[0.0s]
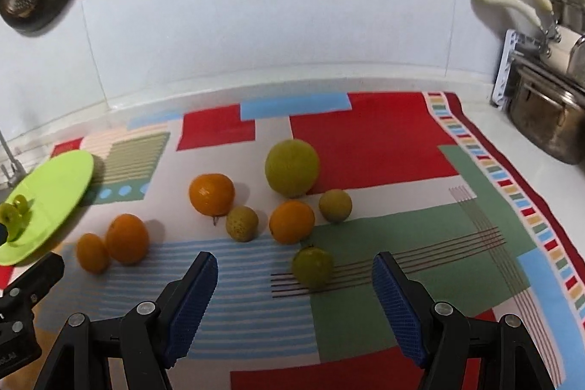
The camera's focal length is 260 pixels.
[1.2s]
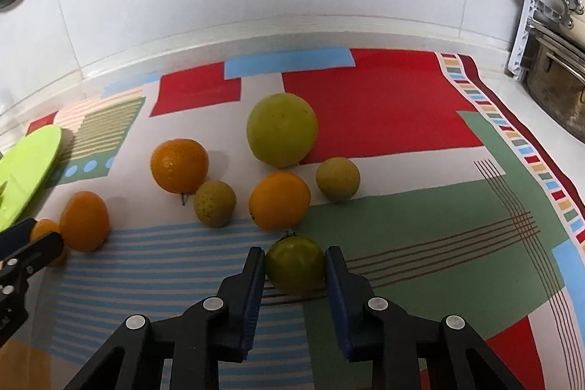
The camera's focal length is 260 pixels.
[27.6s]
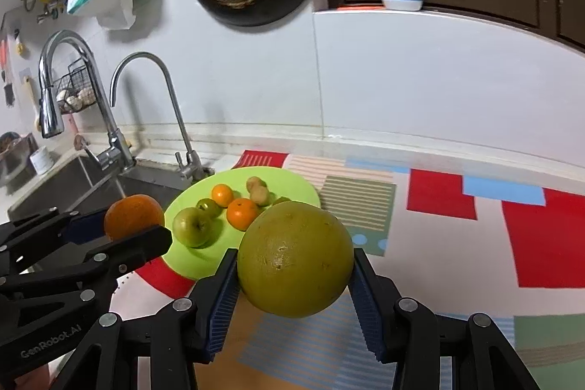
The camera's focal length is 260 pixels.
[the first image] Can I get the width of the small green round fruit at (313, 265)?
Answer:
About 2.8cm.
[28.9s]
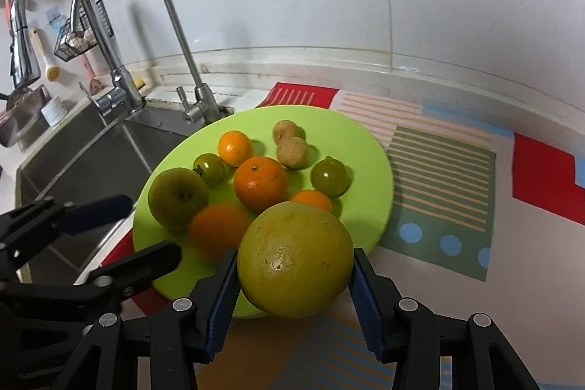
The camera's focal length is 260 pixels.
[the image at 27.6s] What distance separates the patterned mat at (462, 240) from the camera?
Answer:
About 26.9cm.
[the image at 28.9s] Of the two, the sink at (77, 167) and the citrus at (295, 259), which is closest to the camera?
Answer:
Should be the citrus.
